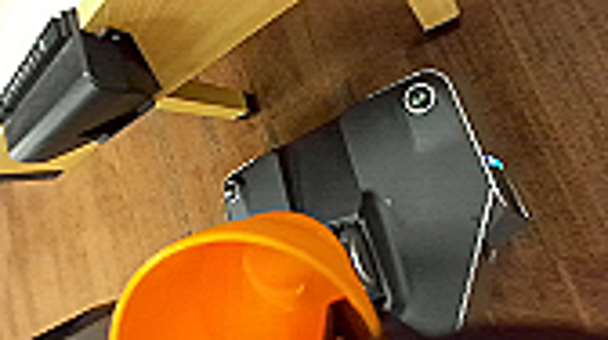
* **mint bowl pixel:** not in the image
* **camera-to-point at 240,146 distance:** 124.2 centimetres
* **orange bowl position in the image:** 237,280
